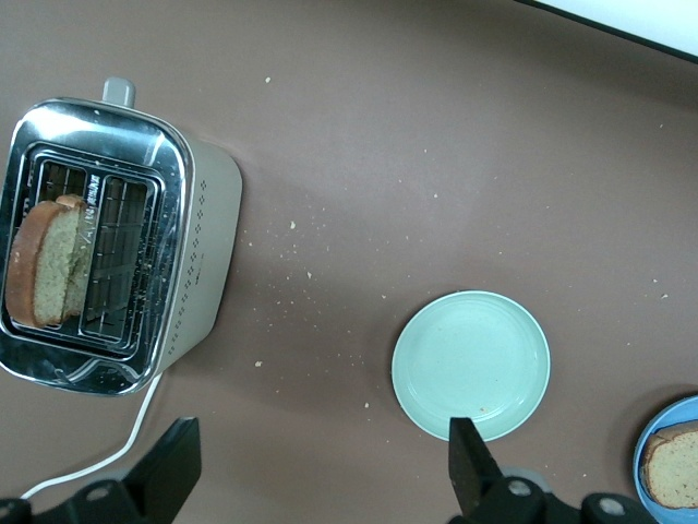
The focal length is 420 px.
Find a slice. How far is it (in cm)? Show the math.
Position in the image: (39, 266)
Edge pixels: (30, 326), (51, 201)
Span in pixels = sqrt((51 - 30)**2 + (326 - 201)**2) = 127 px
Physical span ~ 9.6 cm
Distance from the camera = focal length * physical span / span in pixels = 420 * 9.6 / 127 = 31.7 cm
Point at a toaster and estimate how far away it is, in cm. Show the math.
Position in the image: (160, 191)
Edge pixels: (90, 392), (135, 109)
Span in pixels = sqrt((135 - 90)**2 + (392 - 109)**2) = 287 px
Physical span ~ 24.5 cm
Distance from the camera = focal length * physical span / span in pixels = 420 * 24.5 / 287 = 35.9 cm
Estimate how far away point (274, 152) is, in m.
0.519
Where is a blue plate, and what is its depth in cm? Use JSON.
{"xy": [682, 412], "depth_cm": 55.1}
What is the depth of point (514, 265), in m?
0.535
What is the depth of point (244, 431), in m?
0.561
